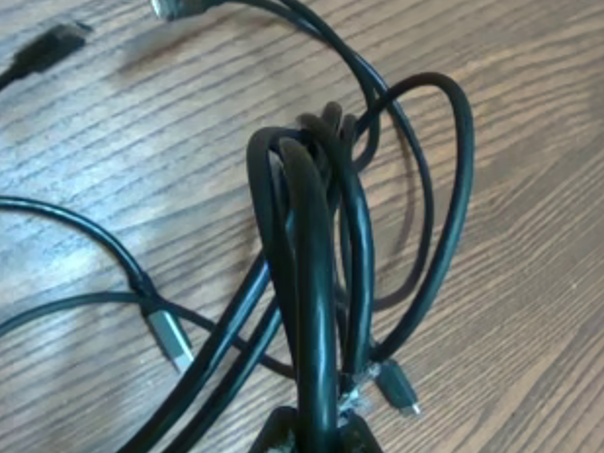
Tell me the distance from the viewpoint to the spot at (x=88, y=75). Give it in inches. -> 10.4 inches
From where the camera stands, is the spot at (x=45, y=426) or the spot at (x=423, y=446) closer? -> the spot at (x=45, y=426)
How far apart are the spot at (x=346, y=450) and the spot at (x=63, y=155) in real space, point to point? Give it in inches. -> 8.3 inches
Which sits further from the lens, the spot at (x=346, y=450) or the spot at (x=202, y=272)? -> the spot at (x=202, y=272)
Given 6 inches, is the spot at (x=327, y=57) nearer the camera than that? (yes/no) -> no
Camera distance of the spot at (x=63, y=155)? Give it in inches. -> 10.0 inches
Calculate the distance from the spot at (x=202, y=272) to the spot at (x=88, y=75). Give it in inches. -> 3.7 inches
Distance from the spot at (x=45, y=426) to the spot at (x=423, y=446)? Give it in inches. -> 6.6 inches
